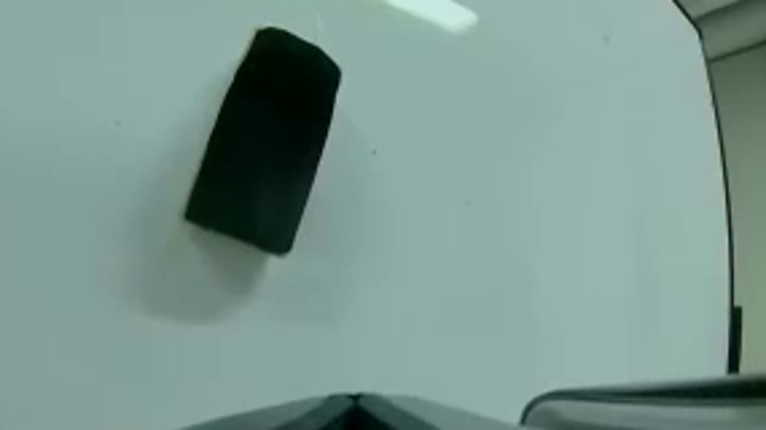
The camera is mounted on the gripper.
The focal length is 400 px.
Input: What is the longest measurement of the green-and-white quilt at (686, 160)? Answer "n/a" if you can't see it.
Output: n/a
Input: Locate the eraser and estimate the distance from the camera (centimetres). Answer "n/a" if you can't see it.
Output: (264, 141), 20 cm
